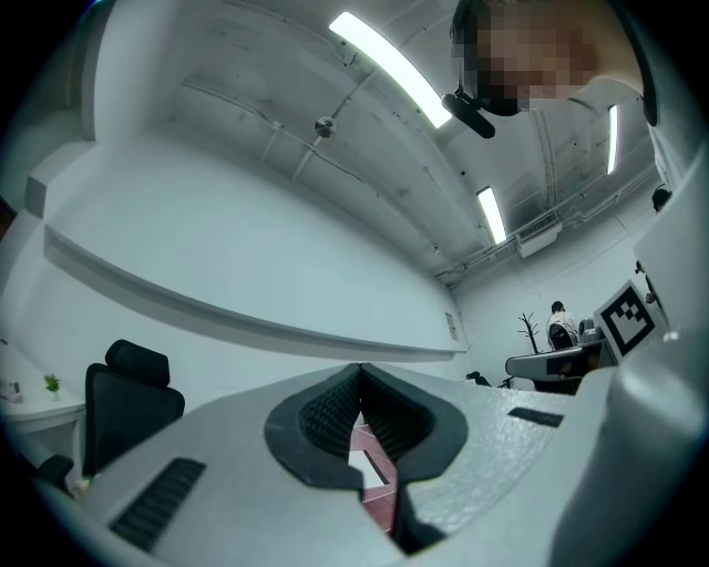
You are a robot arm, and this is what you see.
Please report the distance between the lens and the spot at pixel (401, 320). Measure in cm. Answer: 193 centimetres.
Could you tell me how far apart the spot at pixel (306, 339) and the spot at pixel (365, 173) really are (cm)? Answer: 206 centimetres.
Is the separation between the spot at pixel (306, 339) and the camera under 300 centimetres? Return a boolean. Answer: True
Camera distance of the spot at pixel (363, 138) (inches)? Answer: 63 inches.
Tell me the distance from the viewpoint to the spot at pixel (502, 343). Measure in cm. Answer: 277 centimetres.
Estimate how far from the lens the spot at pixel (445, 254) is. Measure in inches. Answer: 128 inches.
